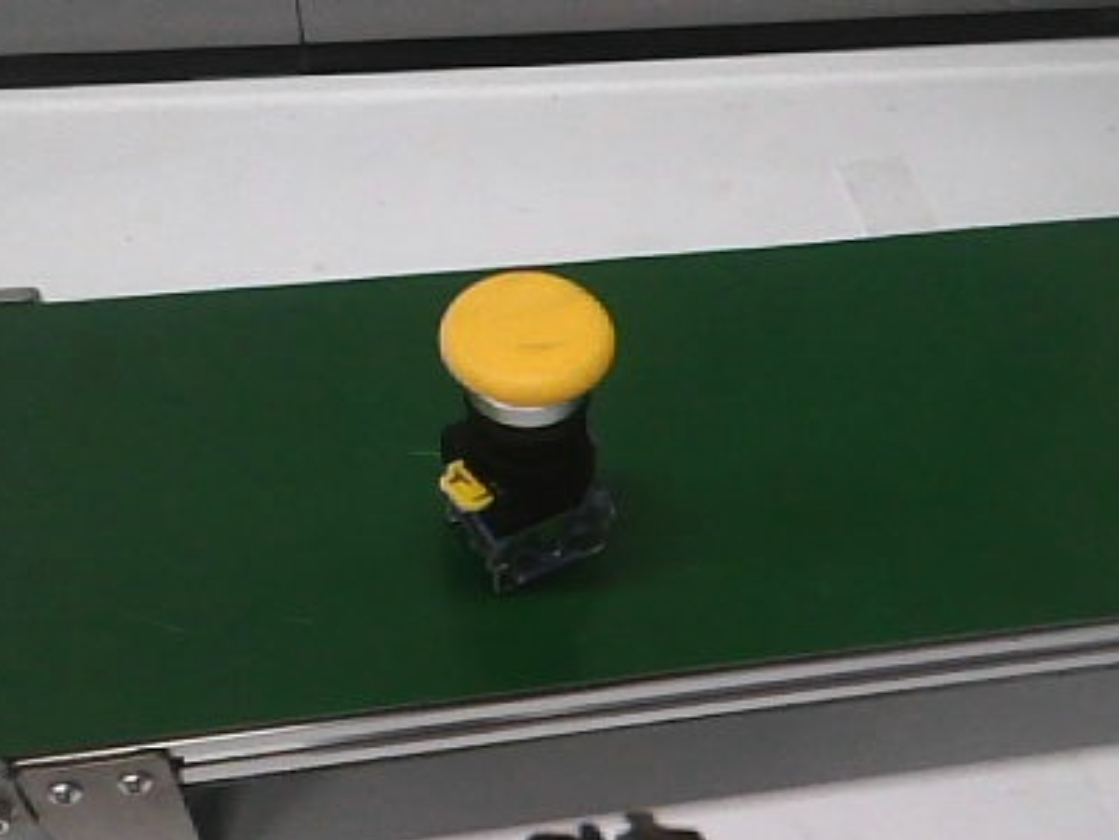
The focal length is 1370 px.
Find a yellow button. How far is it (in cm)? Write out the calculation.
Pixel: (526, 336)
Edges: (439, 339), (612, 339)
Size in pixels = 612 - 439 = 173 px
Real size: about 3.8 cm
Depth = focal length * real size / size in pixels = 1370 * 3.8 / 173 = 30.1 cm
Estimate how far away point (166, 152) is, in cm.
53.5
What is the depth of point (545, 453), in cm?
31.4
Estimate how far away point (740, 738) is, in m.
0.41
